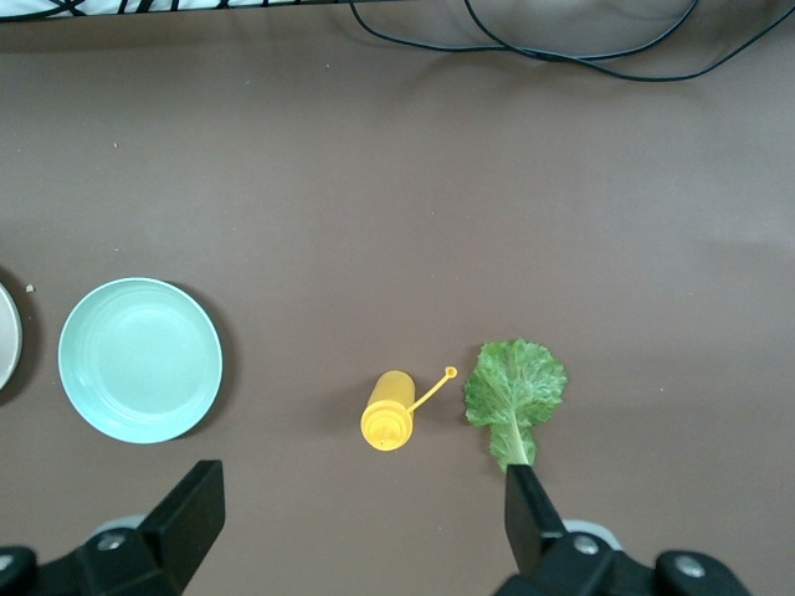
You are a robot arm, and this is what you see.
If the green lettuce leaf located at [514, 385] were picked up and set down at the yellow squeeze bottle located at [388, 416], which way would it have moved across the image: left or right?
left
Picture the gripper moving 20cm forward the way it points: would its fingertips end up past the green lettuce leaf located at [514, 385]? (yes/no)
No
